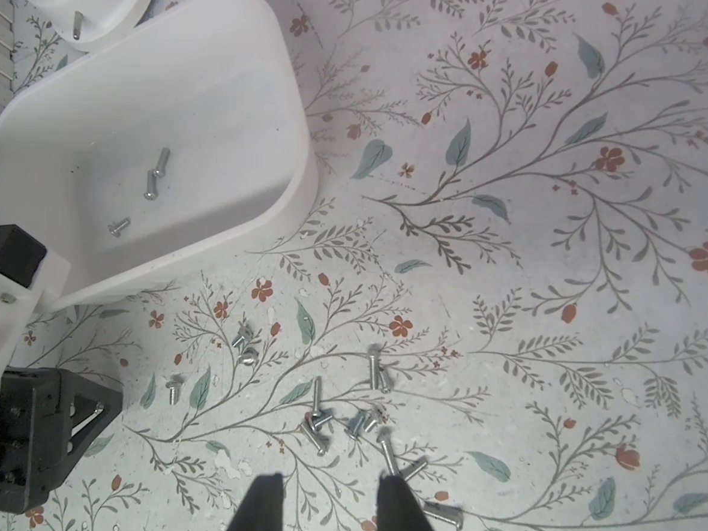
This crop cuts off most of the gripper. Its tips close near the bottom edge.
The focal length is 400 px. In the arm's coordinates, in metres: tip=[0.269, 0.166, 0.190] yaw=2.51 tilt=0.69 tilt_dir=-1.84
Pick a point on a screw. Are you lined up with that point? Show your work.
Screw: at (450, 514)
Going straight down, the gripper lands at: (407, 402)
Error right in the image ≈ 0.025 m
Error up in the image ≈ -0.061 m
Image right, in the arm's axes = (cos(yaw), sin(yaw)) = (cos(2.51), sin(2.51)) = (-0.807, 0.590)
Image up, in the arm's axes = (-sin(yaw), cos(yaw)) = (-0.590, -0.807)
Move = error right * image right + error up * image up = 0.025 * (-0.807, 0.590) + (-0.061) * (-0.590, -0.807) = (0.016, 0.064) m
New position = tip + move = (0.269, 0.166) + (0.016, 0.064) = (0.285, 0.230) m
Length of the move = sqrt(0.016^2 + 0.064^2) = 0.066 m
Lined up (within 0.02 m)? 0.066 >= 0.02, so no
